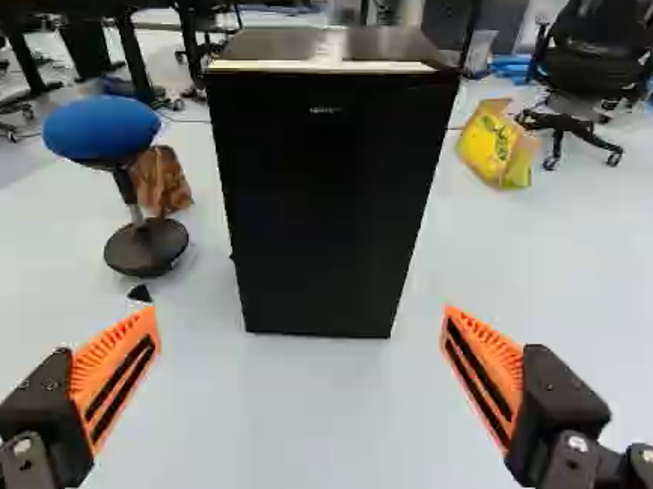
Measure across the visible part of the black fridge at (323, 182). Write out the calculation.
Real span ≈ 43.9 cm
Opposite edges: (222, 182), (430, 182)
Apparent span = 430 − 222 = 208 px
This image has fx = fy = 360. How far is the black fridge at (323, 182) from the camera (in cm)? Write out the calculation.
Distance = focal length × real span / apparent span = 360 × 43.9 / 208 = 76.0 cm
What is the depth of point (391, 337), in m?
1.101
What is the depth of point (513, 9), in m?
2.859
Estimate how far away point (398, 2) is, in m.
3.147
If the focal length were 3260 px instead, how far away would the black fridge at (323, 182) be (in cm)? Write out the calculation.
Distance = focal length × real span / apparent span = 3260 × 43.9 / 208 = 688.0 cm
